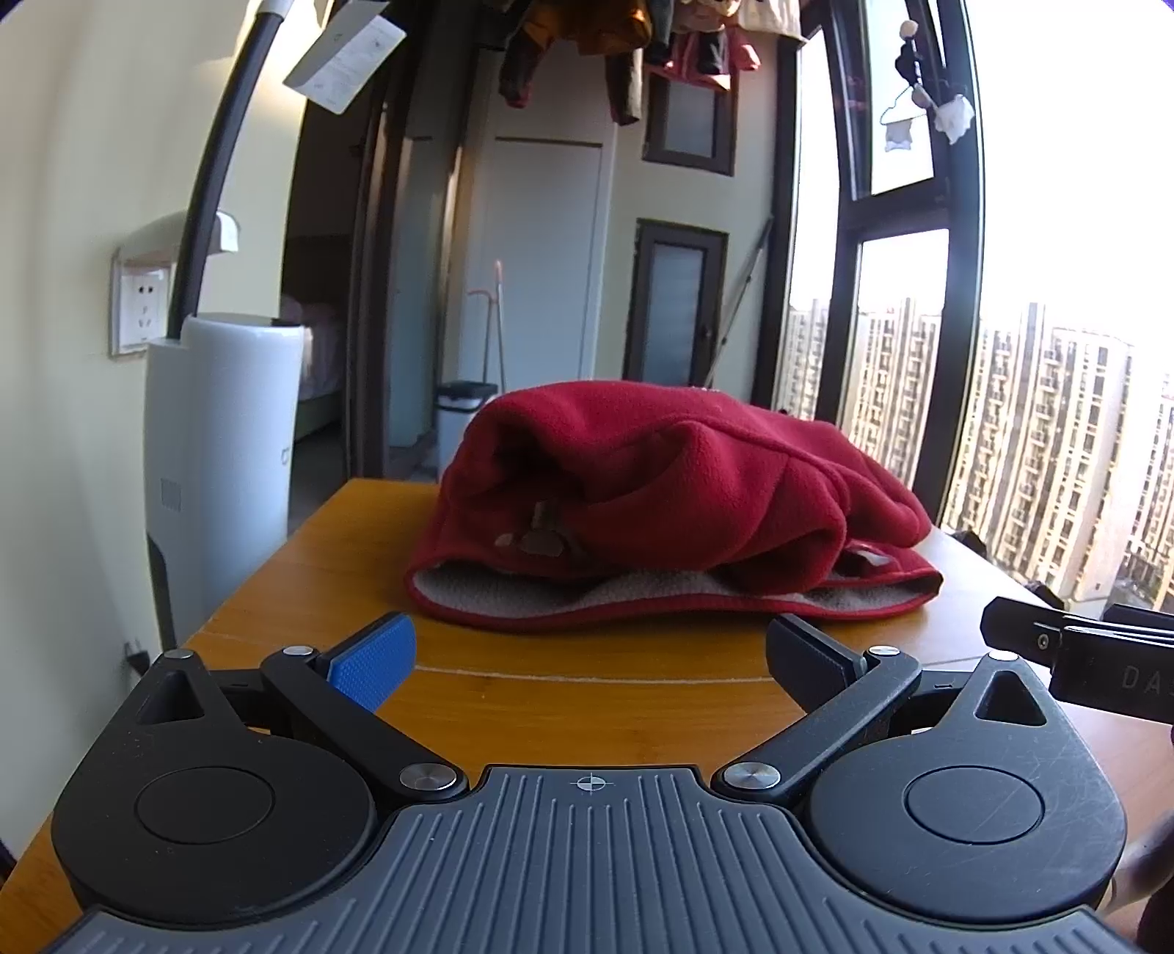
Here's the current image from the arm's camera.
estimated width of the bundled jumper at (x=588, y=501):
120 mm
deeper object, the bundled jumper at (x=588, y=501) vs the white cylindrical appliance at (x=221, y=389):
the white cylindrical appliance
